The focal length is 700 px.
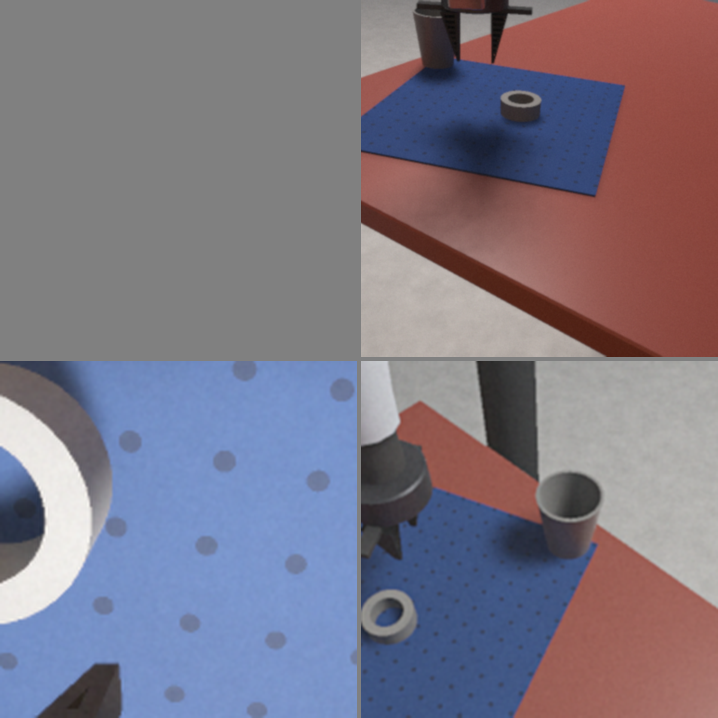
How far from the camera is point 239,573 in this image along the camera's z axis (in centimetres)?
15.6

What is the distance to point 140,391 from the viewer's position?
0.141 metres

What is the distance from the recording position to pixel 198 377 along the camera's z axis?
138 mm

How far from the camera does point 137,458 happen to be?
0.147 metres

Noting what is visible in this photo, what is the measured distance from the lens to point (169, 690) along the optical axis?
172 mm
